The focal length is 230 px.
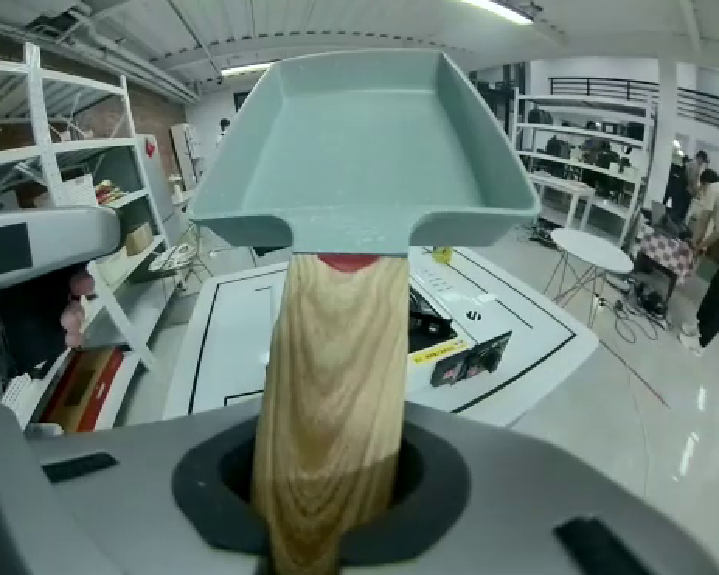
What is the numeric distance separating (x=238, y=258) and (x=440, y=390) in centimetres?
269.4

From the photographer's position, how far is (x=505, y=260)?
88.99 inches

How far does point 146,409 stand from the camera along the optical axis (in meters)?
0.979

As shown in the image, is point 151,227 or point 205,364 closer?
point 205,364

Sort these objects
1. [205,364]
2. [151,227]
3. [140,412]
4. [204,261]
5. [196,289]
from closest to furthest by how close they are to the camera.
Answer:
1. [205,364]
2. [140,412]
3. [151,227]
4. [196,289]
5. [204,261]

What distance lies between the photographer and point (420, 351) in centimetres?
29.5

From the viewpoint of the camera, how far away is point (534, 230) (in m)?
2.771

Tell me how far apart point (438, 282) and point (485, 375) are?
175mm

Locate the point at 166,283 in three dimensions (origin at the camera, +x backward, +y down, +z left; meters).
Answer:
(-1.709, -0.017, 1.741)

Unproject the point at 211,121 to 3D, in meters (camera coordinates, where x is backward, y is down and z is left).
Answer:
(-3.534, -3.387, 2.915)

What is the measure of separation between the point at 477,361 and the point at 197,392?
1.419ft

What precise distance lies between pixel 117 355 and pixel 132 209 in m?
1.337

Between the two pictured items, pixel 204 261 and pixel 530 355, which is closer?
pixel 530 355

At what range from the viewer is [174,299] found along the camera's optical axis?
1.846 m

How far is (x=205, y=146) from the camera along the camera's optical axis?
3.736m

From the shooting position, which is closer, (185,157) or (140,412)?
(140,412)

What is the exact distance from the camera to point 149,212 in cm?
152.5

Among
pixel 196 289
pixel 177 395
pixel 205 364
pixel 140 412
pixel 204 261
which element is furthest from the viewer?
pixel 204 261

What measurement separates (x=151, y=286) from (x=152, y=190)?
91.0 centimetres

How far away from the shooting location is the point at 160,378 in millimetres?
1164

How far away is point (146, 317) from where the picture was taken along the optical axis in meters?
1.337

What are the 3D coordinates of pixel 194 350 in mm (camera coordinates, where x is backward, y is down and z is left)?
(-382, 128, 316)

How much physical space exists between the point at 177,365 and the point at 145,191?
6.414 feet
